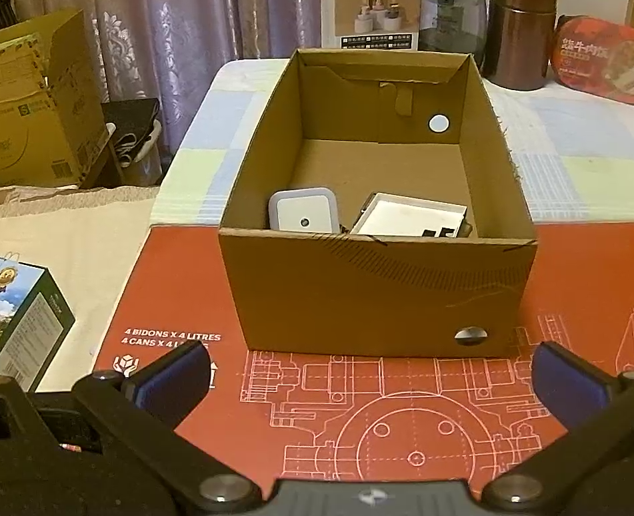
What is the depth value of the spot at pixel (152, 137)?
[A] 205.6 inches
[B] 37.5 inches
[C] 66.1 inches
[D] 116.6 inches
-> C
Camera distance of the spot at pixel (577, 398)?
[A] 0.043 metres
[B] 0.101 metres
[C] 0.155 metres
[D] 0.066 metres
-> B
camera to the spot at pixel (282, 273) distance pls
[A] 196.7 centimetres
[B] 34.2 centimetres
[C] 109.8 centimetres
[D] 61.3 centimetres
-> B
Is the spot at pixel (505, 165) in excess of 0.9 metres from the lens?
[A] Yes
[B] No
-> B
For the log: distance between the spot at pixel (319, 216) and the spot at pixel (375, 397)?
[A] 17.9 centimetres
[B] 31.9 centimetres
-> A
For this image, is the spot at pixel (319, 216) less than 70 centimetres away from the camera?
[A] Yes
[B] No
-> A
